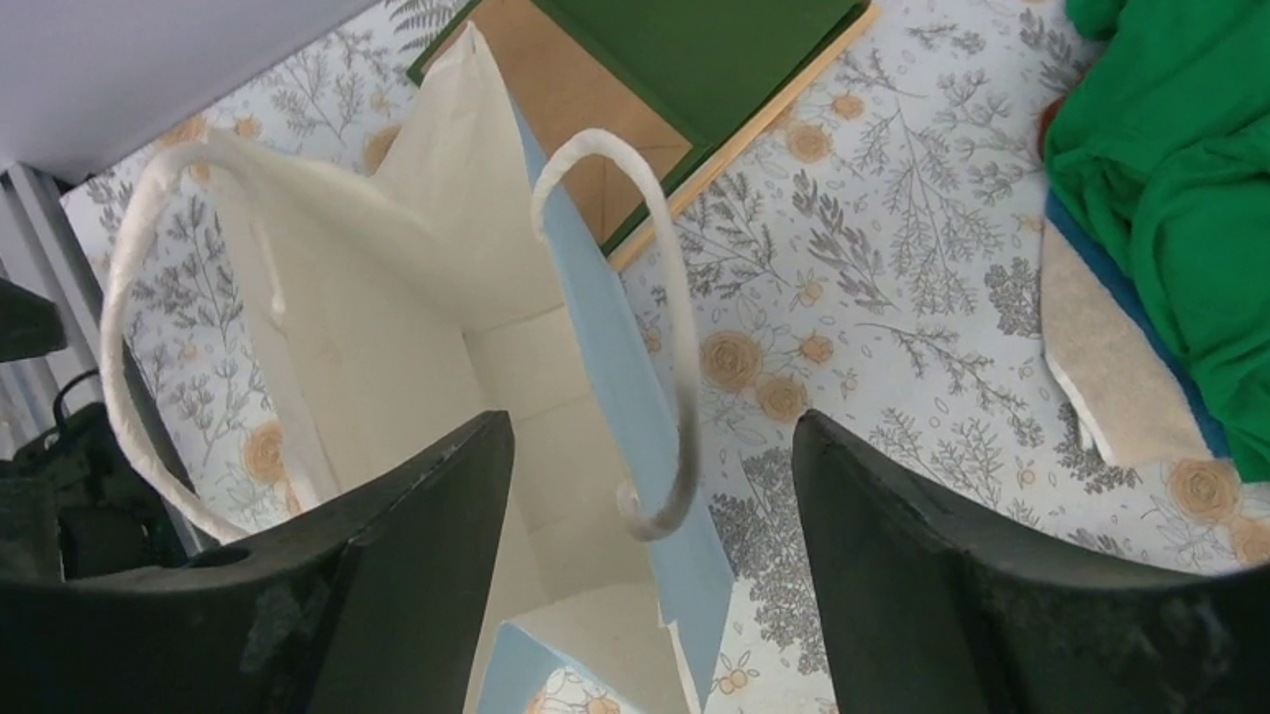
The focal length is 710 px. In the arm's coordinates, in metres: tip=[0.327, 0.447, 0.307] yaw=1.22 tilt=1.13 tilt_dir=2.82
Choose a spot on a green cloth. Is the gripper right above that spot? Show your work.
Green cloth: at (1195, 135)
Spot straight below the gripper: (690, 480)
Offset right in the image: about 0.271 m
Offset up in the image: about 0.170 m
Image right, in the arm's axes = (cos(yaw), sin(yaw)) = (cos(1.22), sin(1.22)) = (0.344, 0.939)
Image up, in the arm's axes = (-sin(yaw), cos(yaw)) = (-0.939, 0.344)
Move = offset right * image right + offset up * image up = 0.271 * (0.344, 0.939) + 0.170 * (-0.939, 0.344) = (-0.066, 0.313) m
Target = tip + move = (0.327, 0.447) + (-0.066, 0.313) = (0.261, 0.760) m
Length of the move = sqrt((-0.066)^2 + 0.313^2) = 0.320 m
Lined up (within 0.02 m)? 0.320 >= 0.02, so no
